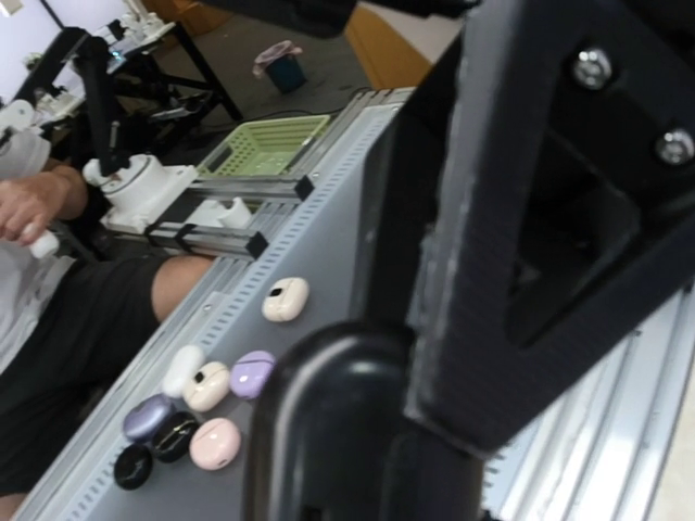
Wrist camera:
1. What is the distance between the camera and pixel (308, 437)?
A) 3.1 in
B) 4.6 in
A
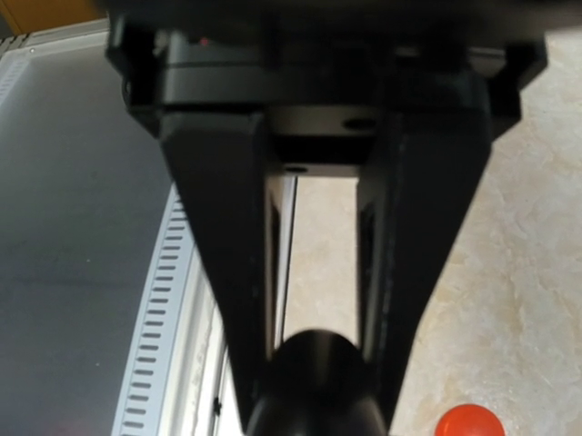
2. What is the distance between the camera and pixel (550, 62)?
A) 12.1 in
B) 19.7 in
B
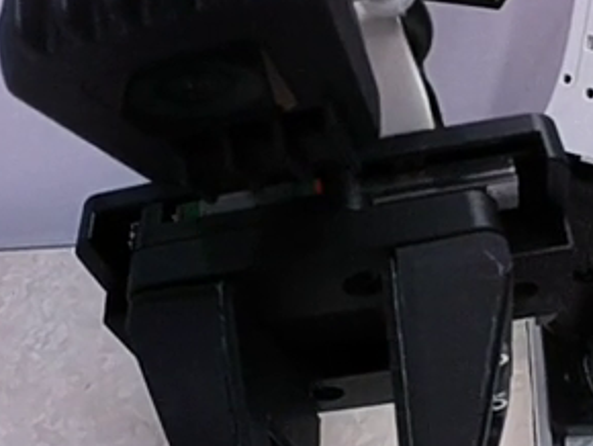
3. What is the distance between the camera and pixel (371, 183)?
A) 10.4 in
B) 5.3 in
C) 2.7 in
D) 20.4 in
B
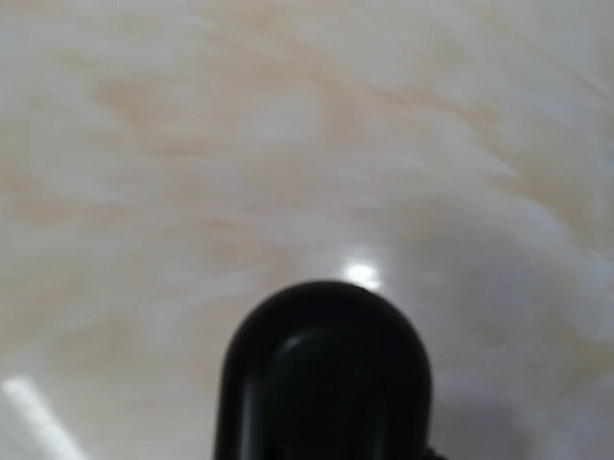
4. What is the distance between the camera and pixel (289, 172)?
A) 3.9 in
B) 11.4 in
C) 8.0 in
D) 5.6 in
D
